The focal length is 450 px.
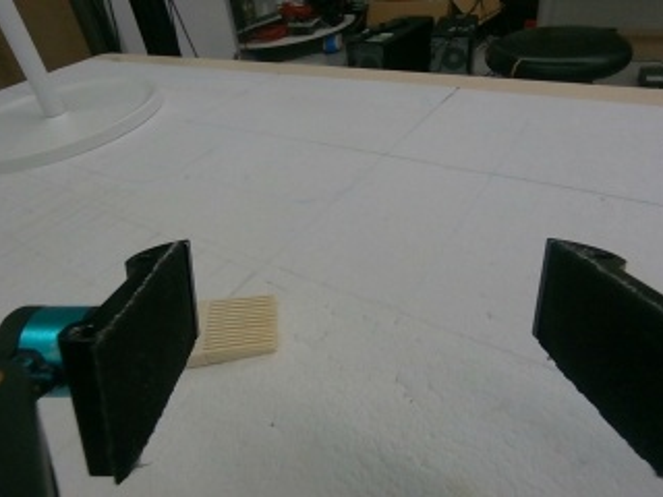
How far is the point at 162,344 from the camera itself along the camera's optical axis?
8.3 cm

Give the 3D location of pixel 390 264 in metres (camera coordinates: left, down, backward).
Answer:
(-0.028, 0.007, -0.218)

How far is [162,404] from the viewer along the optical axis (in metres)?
0.082

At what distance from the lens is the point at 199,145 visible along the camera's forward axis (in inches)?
14.12

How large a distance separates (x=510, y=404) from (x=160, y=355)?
121 millimetres

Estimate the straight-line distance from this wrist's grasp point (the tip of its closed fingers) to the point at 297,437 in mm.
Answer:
73

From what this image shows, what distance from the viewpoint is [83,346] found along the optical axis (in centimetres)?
6.2

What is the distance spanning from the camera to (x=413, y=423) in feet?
0.501

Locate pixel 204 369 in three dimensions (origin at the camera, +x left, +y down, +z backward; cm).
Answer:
(5.2, 4.9, -18.1)

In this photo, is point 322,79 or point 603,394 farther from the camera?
point 322,79

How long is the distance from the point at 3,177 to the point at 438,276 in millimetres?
363

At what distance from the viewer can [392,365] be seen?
17.2cm

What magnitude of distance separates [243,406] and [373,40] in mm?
1690

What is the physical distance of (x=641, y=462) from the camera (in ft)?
0.443

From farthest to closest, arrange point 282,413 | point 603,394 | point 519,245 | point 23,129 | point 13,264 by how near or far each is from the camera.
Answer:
point 23,129 > point 13,264 > point 519,245 > point 282,413 > point 603,394

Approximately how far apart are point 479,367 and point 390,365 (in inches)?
1.28

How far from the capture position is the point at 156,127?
1.329 feet

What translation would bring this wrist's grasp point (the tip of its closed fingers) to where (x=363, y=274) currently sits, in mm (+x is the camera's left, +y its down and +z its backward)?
(-10, 6, -103)

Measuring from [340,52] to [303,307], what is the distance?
9.839 ft

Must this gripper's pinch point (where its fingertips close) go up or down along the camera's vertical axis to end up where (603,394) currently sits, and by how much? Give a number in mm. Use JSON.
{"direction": "down", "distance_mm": 19}

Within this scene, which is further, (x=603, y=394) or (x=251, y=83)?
(x=251, y=83)

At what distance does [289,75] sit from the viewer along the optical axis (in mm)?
479

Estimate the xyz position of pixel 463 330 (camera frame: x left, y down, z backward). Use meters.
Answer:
(-0.052, 0.033, -0.181)

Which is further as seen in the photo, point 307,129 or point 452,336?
point 307,129

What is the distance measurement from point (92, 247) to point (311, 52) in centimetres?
299.0

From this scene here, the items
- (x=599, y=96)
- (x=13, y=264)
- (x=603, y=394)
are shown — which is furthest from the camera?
(x=599, y=96)

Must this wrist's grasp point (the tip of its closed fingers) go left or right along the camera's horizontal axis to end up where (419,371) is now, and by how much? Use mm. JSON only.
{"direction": "right", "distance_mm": 27}
